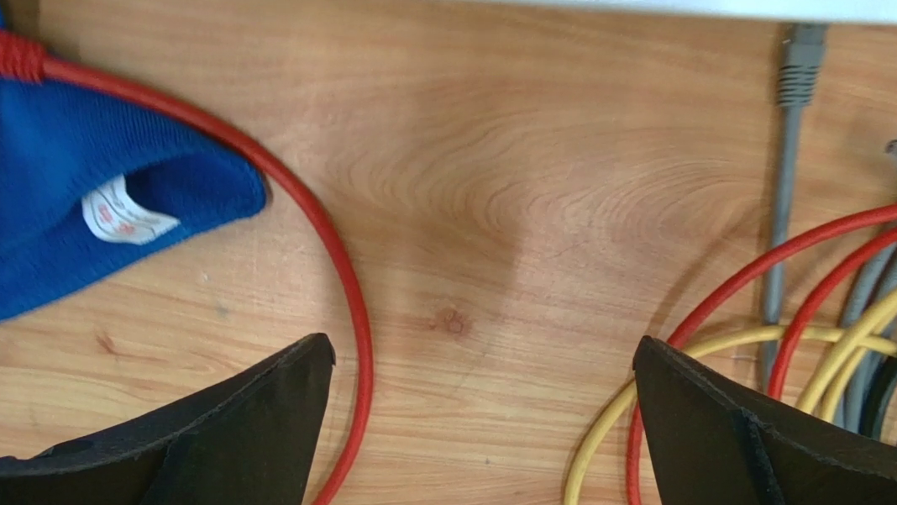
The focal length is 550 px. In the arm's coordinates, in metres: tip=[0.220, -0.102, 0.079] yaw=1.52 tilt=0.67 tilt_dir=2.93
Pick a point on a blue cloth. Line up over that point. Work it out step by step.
Blue cloth: at (39, 141)
Where the gripper would land: (461, 293)
Error right in the image ≈ -0.138 m
Error up in the image ≈ 0.055 m
Image right, in the arm's axes = (cos(yaw), sin(yaw)) = (cos(1.52), sin(1.52)) = (0.051, 0.999)
Image up, in the arm's axes = (-sin(yaw), cos(yaw)) = (-0.999, 0.051)
Move = error right × image right + error up × image up = -0.138 × (0.051, 0.999) + 0.055 × (-0.999, 0.051) = (-0.062, -0.135) m
Target = tip + move = (0.220, -0.102) + (-0.062, -0.135) = (0.158, -0.237) m
Distance to move = √((-0.062)² + (-0.135)²) = 0.149 m
Already lined up (within 0.02 m)? 0.149 ≥ 0.02, so no
